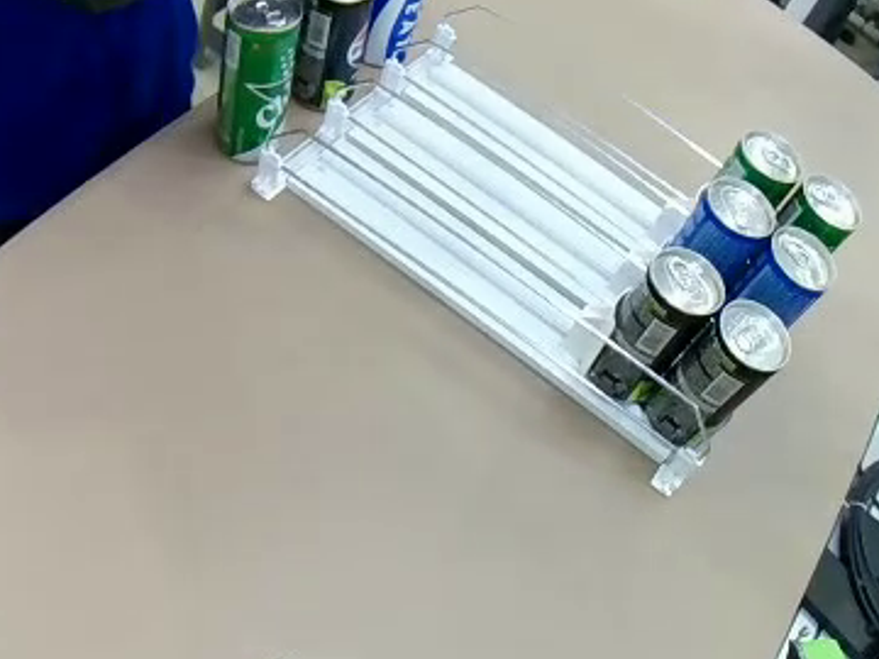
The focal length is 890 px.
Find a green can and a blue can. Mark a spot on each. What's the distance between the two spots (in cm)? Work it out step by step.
Green can: pixel (262, 13), depth ≈ 53.2 cm
Blue can: pixel (728, 225), depth ≈ 55.8 cm
Offset across the image ≈ 33.9 cm
Depth offset = 55.8 − 53.2 = 2.6 cm
Distance = √(offset across the image² + depth offset²) = √(33.9² + 2.6²) = 34.0 cm
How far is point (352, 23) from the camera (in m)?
0.605
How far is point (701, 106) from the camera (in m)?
0.828
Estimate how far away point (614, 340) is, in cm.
57.5
